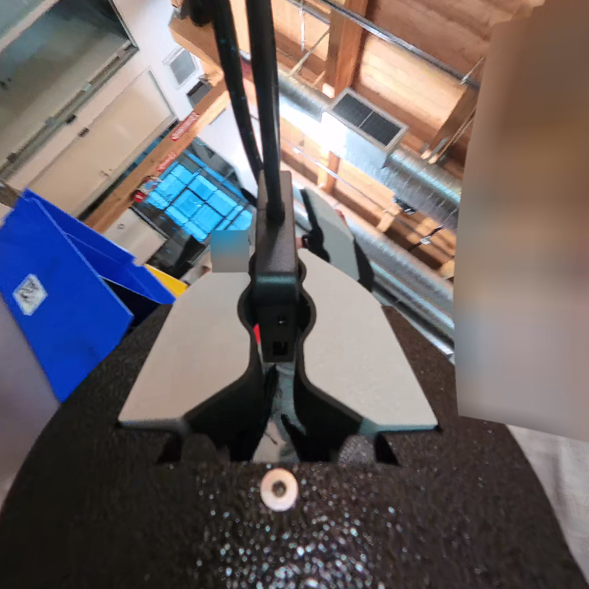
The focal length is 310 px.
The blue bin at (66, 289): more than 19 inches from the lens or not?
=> no
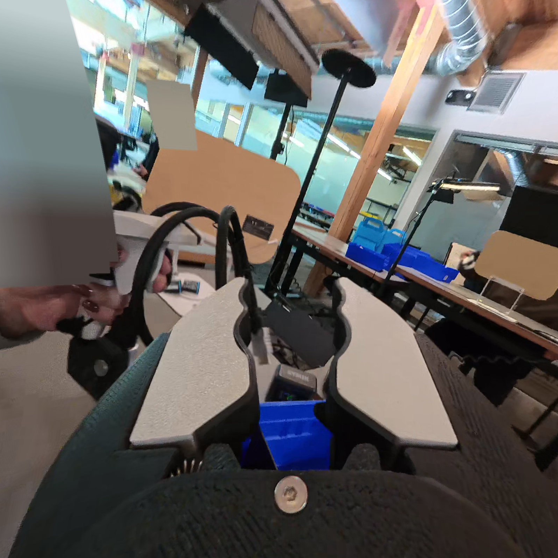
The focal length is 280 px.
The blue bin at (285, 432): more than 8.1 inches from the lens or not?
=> yes
